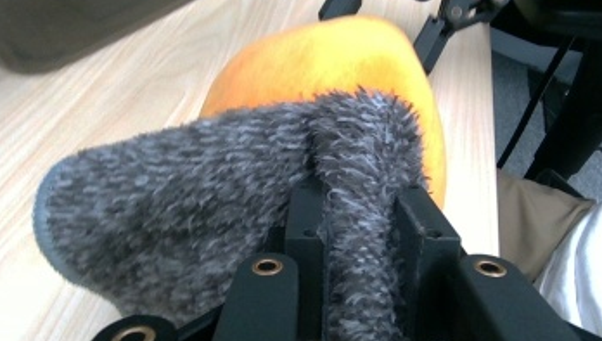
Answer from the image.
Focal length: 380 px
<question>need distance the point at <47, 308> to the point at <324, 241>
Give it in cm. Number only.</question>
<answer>17.5</answer>
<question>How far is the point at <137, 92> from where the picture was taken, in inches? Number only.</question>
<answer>10.5</answer>
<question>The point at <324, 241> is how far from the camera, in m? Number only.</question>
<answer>0.074</answer>
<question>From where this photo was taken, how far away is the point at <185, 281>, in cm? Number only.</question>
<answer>9.0</answer>
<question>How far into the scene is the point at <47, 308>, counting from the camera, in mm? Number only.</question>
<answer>184</answer>
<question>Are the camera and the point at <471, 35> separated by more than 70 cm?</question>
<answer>no</answer>
